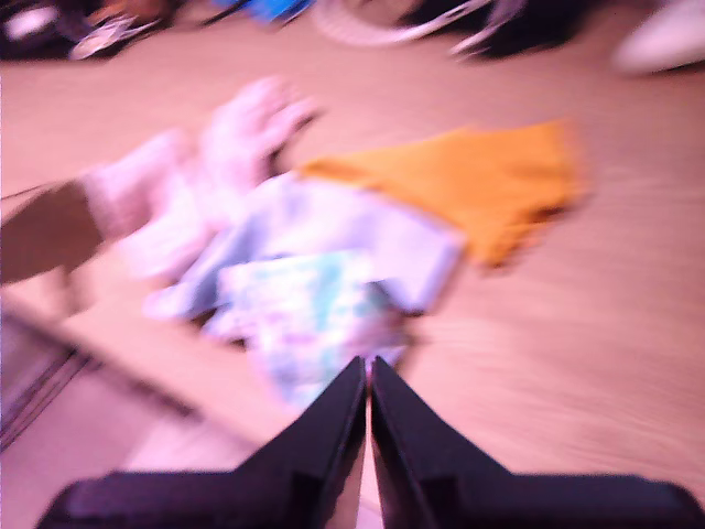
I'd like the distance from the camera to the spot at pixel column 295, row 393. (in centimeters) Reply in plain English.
The spot at pixel column 295, row 393 appears at a camera distance of 29.0 centimeters.

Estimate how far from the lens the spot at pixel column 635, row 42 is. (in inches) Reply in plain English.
Relative to the camera, the spot at pixel column 635, row 42 sits at a depth of 16.6 inches.

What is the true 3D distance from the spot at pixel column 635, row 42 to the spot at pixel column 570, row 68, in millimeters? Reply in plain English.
The distance of the spot at pixel column 635, row 42 from the spot at pixel column 570, row 68 is about 53 millimeters.

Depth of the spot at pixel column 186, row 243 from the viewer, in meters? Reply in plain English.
In this image, the depth of the spot at pixel column 186, row 243 is roughly 0.410 meters.

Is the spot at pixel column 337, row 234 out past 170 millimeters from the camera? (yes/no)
Yes

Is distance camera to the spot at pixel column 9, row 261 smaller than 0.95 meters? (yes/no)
Yes

